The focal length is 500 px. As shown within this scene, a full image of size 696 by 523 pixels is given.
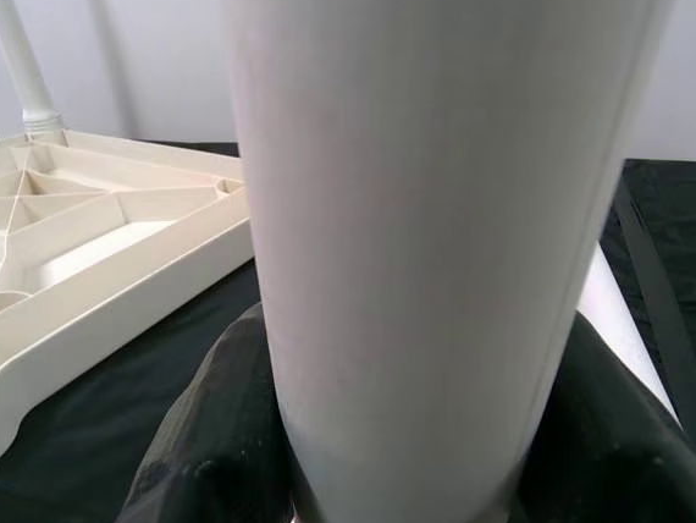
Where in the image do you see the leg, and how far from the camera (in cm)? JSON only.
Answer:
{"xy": [434, 216], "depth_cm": 5.1}

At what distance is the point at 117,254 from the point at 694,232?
1.488 ft

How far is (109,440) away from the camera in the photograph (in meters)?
0.23

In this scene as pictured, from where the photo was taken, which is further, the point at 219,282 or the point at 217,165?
the point at 217,165

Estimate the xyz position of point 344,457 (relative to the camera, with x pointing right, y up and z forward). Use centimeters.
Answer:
(0.0, -2.3, 5.7)

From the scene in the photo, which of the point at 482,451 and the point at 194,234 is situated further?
the point at 194,234

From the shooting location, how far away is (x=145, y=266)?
0.37m

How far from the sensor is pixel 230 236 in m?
0.38

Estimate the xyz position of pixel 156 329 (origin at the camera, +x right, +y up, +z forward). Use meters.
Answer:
(-0.125, -0.044, 0.322)

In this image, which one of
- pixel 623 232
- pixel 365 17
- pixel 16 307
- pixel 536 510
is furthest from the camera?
pixel 623 232

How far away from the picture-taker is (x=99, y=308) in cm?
29.4

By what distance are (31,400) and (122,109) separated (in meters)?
0.65

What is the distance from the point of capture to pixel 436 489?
5.8 cm

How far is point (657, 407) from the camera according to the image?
0.198ft

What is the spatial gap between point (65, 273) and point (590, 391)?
1.302 ft

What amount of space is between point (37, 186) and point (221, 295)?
329 mm

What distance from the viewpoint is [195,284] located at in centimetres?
35.2

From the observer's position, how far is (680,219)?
42.7 centimetres
